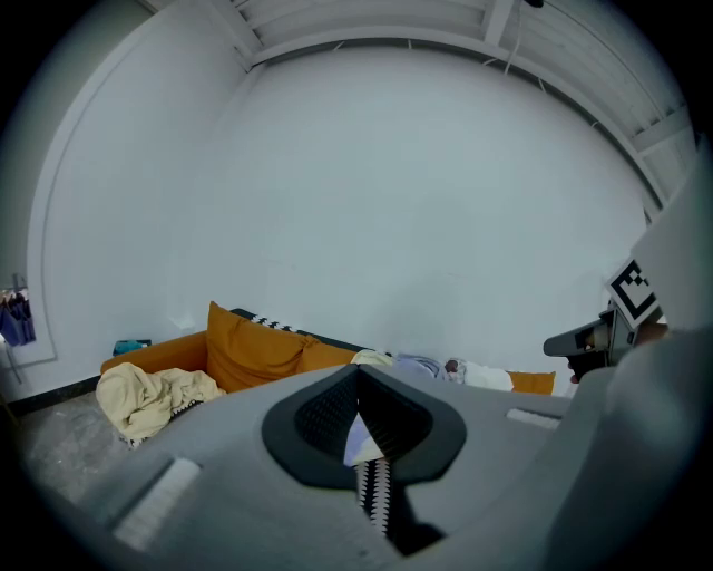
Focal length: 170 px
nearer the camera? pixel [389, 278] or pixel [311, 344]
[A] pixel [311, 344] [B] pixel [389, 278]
[A]
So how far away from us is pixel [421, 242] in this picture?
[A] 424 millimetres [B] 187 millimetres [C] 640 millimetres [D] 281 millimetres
[C]
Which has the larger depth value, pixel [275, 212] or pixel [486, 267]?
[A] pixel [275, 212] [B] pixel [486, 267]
[A]
